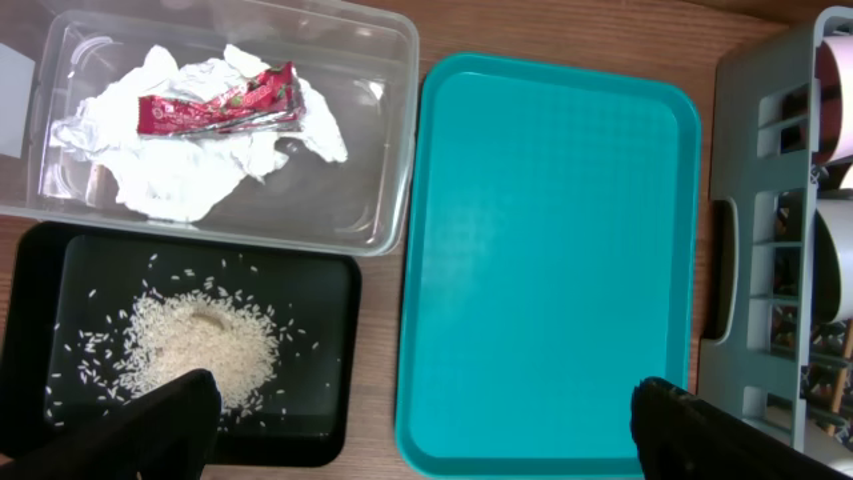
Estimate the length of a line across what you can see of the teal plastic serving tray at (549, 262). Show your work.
True size ≈ 30.4 cm
Edges: (407, 262), (691, 280)
Size in pixels = √((691 − 407)² + (280 − 262)²) = 285 px
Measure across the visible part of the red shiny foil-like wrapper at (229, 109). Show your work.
True size ≈ 13.2 cm
Edges: (137, 131), (298, 93)
Size in pixels = √((298 − 137)² + (131 − 93)²) = 165 px
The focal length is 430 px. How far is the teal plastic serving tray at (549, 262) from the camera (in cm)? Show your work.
Distance = focal length × true size ÷ size in pixels = 430 × 30.4 ÷ 285 = 45.9 cm
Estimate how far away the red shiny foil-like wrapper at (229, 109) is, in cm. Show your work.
Distance = focal length × true size ÷ size in pixels = 430 × 13.2 ÷ 165 = 34.4 cm
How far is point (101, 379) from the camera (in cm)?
37.6
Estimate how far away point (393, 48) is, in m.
0.37
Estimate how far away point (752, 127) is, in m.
0.44
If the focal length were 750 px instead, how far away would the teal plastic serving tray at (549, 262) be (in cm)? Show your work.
Distance = focal length × true size ÷ size in pixels = 750 × 30.4 ÷ 285 = 80.0 cm
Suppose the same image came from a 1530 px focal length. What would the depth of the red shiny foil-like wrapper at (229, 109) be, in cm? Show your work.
Distance = focal length × true size ÷ size in pixels = 1530 × 13.2 ÷ 165 = 122.4 cm
